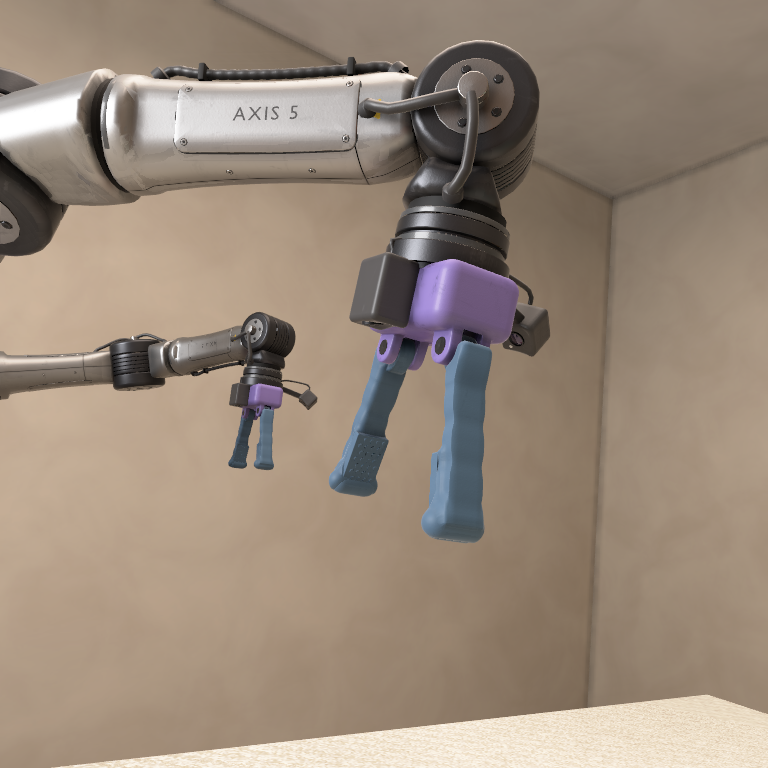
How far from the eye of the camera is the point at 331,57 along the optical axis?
296.6 centimetres

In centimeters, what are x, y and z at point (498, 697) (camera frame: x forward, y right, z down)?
(317.7, 55.5, 152.0)

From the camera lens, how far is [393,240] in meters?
0.349

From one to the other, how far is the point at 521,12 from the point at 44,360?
2.309 m

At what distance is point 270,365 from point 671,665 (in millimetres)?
2952

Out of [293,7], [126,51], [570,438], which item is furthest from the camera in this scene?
[570,438]

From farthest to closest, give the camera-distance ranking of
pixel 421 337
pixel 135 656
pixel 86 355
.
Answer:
pixel 135 656, pixel 86 355, pixel 421 337

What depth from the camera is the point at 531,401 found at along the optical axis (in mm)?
3471

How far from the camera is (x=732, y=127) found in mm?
3158

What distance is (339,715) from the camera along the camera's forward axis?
2717 millimetres

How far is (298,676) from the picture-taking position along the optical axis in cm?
263.5

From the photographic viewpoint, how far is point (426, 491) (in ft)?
10.019

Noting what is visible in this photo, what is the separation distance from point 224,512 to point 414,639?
1080 millimetres

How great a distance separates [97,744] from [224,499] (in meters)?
0.909

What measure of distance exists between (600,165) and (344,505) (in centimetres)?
234.8

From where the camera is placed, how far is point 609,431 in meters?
3.701

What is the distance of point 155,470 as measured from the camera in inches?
94.73

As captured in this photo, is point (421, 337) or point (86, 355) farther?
point (86, 355)

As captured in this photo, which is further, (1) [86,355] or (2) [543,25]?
(2) [543,25]

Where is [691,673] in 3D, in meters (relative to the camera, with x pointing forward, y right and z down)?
(3.061, 1.436, 1.352)

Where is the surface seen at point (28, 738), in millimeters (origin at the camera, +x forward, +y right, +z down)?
(2120, -1150, 1147)

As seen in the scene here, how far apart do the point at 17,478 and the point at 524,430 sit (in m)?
2.319

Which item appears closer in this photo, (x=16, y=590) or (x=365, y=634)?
(x=16, y=590)
